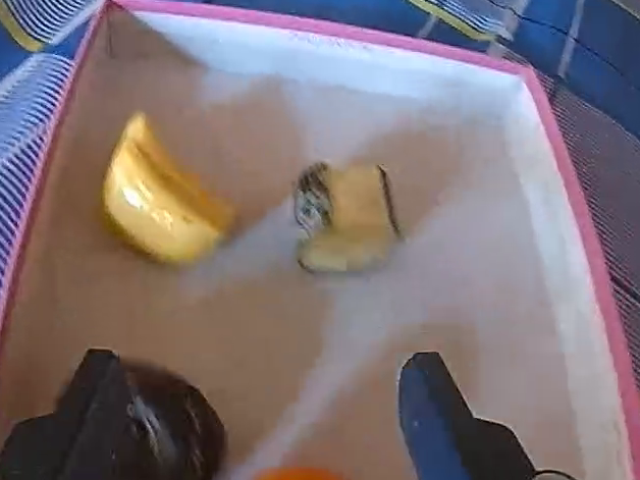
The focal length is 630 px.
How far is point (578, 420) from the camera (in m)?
0.188
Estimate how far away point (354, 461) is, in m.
0.172
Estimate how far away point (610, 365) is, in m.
0.177
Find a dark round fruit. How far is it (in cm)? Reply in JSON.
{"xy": [171, 451], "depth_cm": 14.3}
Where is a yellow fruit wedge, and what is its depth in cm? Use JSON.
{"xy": [160, 208], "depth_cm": 18.7}
